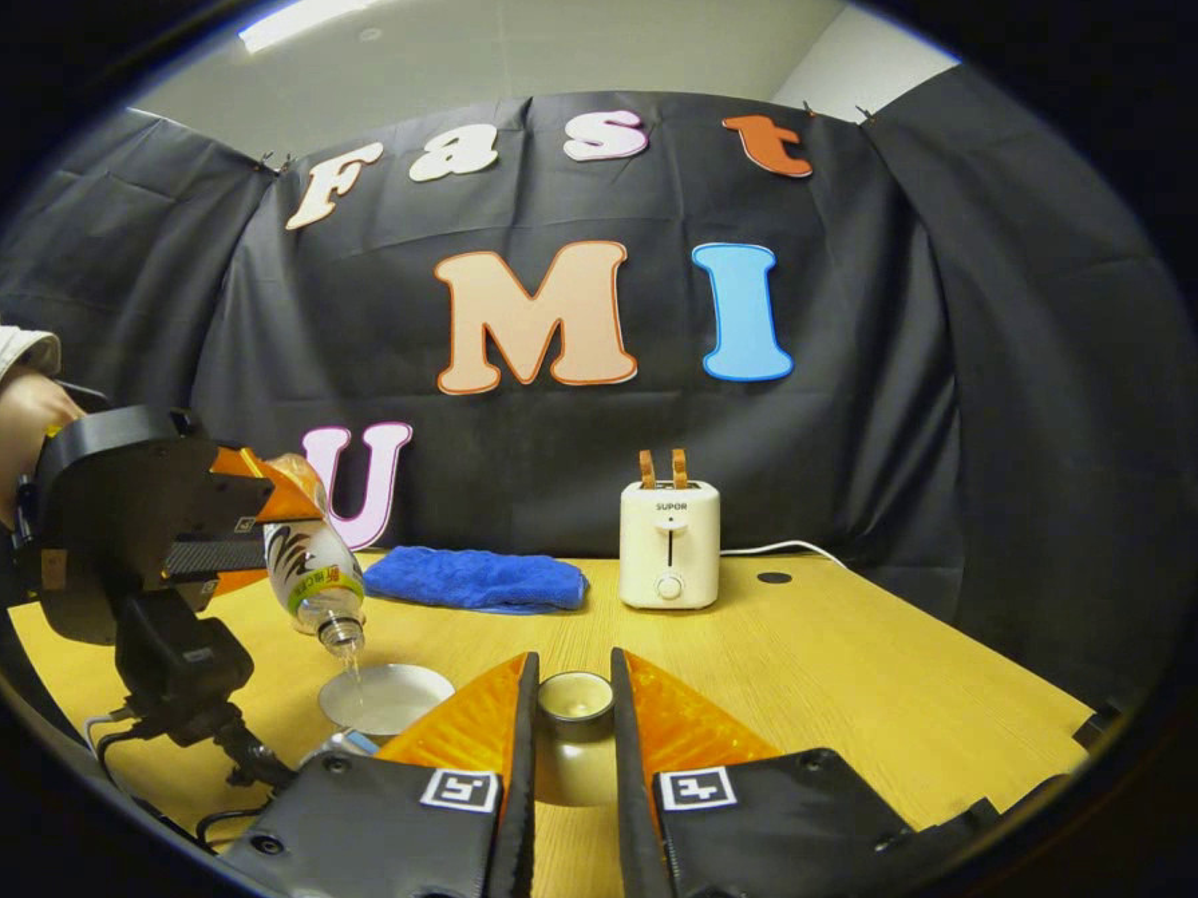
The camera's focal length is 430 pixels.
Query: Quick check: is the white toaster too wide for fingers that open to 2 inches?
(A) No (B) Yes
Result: (B) Yes
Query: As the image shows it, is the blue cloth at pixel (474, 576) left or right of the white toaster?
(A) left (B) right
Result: (A) left
